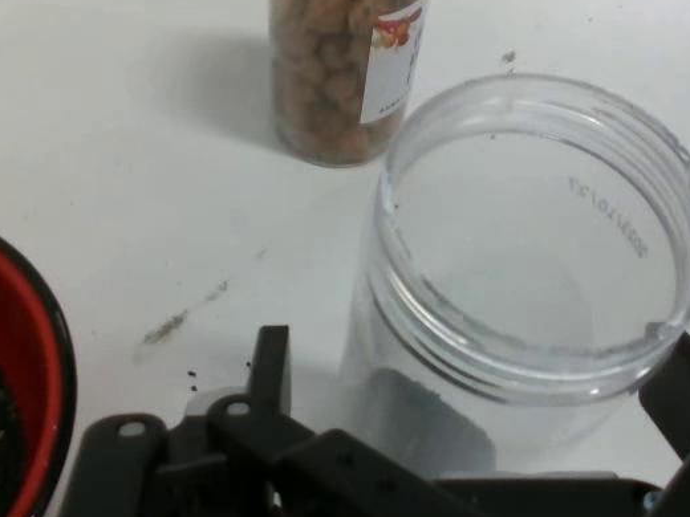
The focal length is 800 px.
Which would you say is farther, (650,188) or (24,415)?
(24,415)

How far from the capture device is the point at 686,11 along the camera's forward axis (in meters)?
0.442

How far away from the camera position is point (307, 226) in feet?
1.156

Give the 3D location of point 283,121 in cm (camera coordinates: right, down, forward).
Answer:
(-2.8, -6.2, 36.3)

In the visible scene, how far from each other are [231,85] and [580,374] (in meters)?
0.291

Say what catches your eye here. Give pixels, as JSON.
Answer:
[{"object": "clear jar", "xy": [535, 260]}]

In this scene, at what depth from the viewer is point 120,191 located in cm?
35.5

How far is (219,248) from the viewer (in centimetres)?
34.3

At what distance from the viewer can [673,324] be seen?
5.40 inches

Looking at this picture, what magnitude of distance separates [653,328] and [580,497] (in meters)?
0.039

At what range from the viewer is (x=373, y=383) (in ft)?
0.574

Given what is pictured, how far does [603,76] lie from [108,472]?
36.1 cm

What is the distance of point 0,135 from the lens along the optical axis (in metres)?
0.365

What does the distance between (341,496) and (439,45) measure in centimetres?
34.3

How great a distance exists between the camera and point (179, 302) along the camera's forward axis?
32.8 cm

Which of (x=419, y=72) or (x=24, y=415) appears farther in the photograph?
(x=419, y=72)

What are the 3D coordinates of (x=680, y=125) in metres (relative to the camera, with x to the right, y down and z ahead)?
(0.164, -0.066, 0.399)

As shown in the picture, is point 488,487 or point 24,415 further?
point 24,415
